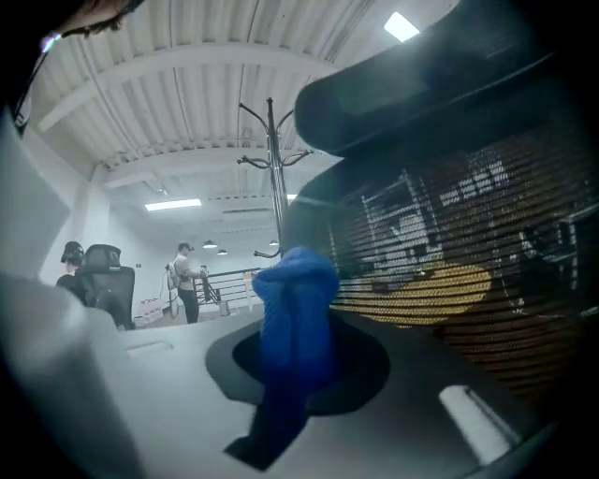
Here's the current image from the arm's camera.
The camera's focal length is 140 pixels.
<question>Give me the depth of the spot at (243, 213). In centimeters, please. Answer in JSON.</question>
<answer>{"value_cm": 450.5}</answer>
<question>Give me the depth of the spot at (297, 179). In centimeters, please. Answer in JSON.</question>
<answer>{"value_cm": 323.3}</answer>
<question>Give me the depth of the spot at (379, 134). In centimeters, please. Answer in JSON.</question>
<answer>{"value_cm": 9.6}</answer>
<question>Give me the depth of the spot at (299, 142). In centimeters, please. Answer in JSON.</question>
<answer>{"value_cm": 221.2}</answer>
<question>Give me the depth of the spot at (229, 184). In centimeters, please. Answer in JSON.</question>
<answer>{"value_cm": 302.0}</answer>
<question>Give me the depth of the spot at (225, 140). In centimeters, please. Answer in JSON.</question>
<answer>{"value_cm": 181.9}</answer>
